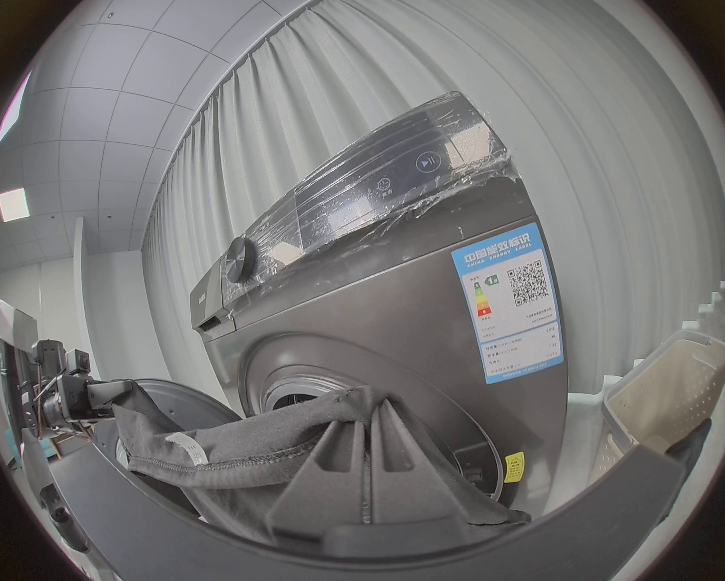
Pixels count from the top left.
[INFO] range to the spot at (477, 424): 145mm
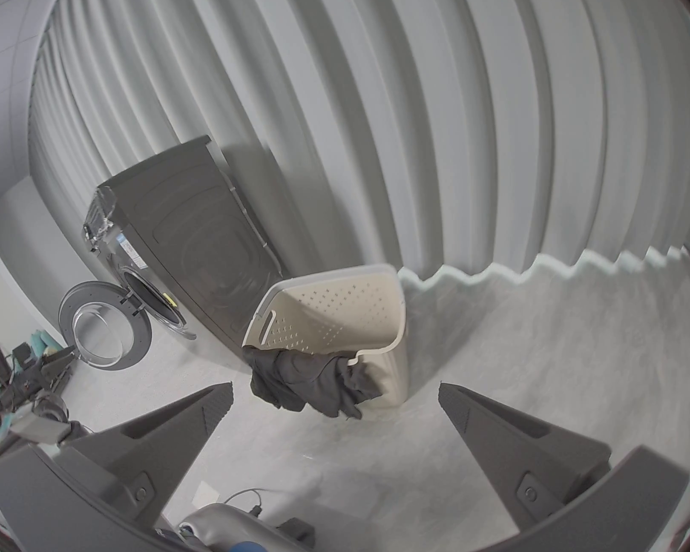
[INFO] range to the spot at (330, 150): 698mm
